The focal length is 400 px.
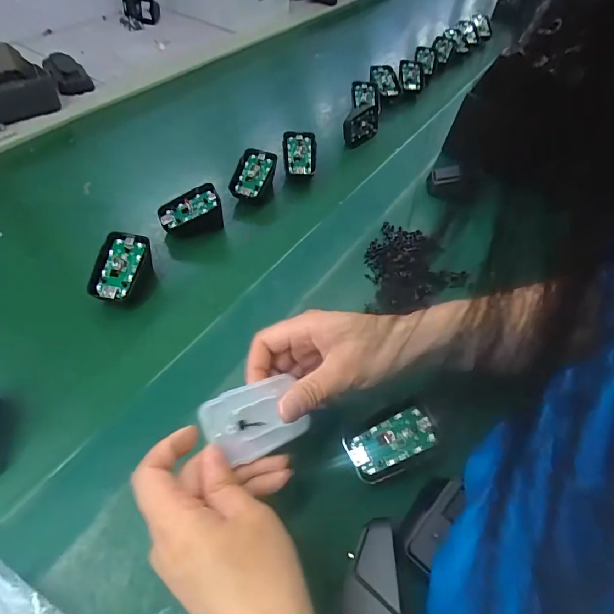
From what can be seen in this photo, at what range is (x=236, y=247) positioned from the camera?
466 millimetres

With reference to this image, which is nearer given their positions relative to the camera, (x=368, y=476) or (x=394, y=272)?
(x=368, y=476)

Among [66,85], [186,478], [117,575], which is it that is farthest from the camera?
[66,85]

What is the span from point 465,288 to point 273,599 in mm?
359

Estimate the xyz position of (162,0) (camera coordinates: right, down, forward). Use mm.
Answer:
(-289, -613, 801)

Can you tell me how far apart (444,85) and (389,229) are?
0.450m

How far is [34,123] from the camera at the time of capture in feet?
1.794

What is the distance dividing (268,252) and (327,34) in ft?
2.373

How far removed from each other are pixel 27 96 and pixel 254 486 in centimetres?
59.2

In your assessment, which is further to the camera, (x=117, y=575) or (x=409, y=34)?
(x=409, y=34)

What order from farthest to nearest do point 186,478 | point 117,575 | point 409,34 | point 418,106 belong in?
point 409,34 → point 418,106 → point 117,575 → point 186,478

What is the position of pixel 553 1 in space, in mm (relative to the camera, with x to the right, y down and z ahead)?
(783, -971, 1274)

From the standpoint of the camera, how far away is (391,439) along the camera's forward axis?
0.305 m

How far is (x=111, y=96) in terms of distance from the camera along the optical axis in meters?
0.638

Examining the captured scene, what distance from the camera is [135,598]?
0.263 m

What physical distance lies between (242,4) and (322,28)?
0.201 meters

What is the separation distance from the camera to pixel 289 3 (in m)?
0.899

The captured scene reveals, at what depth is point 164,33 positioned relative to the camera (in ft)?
2.559

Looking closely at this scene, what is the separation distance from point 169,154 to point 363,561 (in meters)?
0.795

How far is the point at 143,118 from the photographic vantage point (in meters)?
0.696

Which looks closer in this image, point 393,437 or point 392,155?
point 393,437

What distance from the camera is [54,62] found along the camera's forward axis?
1.998ft

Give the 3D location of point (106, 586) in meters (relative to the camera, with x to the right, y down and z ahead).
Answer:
(-0.131, 0.182, 0.261)
